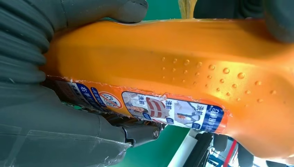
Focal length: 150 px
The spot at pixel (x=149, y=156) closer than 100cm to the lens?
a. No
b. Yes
b. Yes
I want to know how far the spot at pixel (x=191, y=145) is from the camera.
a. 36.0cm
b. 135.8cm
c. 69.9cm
c. 69.9cm
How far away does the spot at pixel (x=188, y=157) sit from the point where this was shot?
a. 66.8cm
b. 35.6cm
a. 66.8cm
